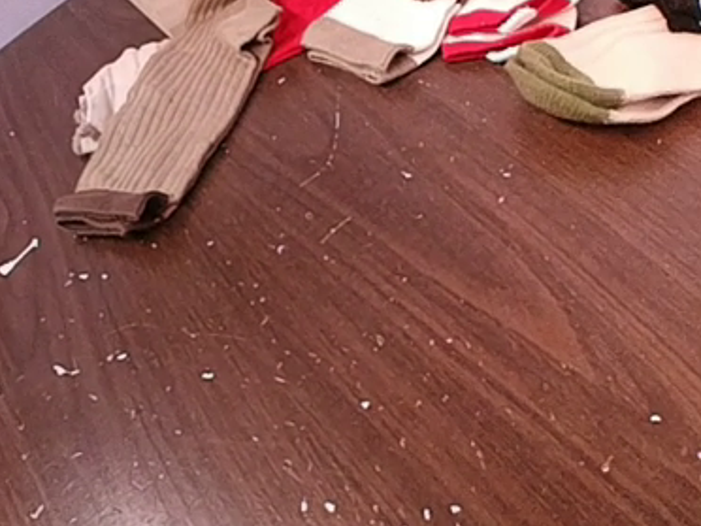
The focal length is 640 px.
| camera-to-surface at (147, 434) distance | 257 mm |
| camera-to-surface at (681, 430) distance | 201 mm |
| camera-to-surface at (470, 191) distance | 288 mm |
| camera-to-surface at (635, 80) distance | 272 mm |
| camera-to-surface at (464, 359) distance | 241 mm |
| camera-to-surface at (187, 417) distance | 257 mm |
| the surface at (391, 325) distance from viewpoint | 259 mm |
| distance from the surface at (147, 434) to the surface at (391, 325) | 113 mm |
